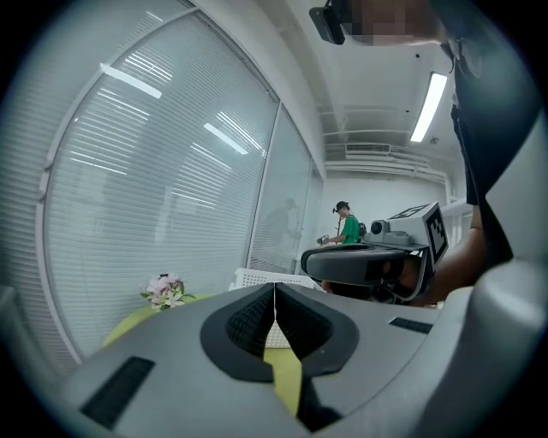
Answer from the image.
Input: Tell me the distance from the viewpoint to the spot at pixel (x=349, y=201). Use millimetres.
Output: Relative to the camera, the spot at pixel (x=349, y=201) sits at a depth of 2662 millimeters.
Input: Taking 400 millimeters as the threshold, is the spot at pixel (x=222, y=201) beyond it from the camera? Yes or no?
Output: yes
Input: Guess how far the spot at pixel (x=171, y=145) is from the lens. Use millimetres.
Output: Along the camera's viewing axis, the spot at pixel (x=171, y=145) is 428 millimeters out.
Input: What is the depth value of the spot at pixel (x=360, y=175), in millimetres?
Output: The spot at pixel (x=360, y=175) sits 2644 millimeters from the camera.
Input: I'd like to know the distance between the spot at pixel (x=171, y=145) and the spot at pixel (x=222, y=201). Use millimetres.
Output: distance from the spot at pixel (x=171, y=145) to the spot at pixel (x=222, y=201) is roughly 389 millimeters
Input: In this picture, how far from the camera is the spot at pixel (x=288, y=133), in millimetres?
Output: Along the camera's viewing axis, the spot at pixel (x=288, y=133) is 1264 millimeters out.
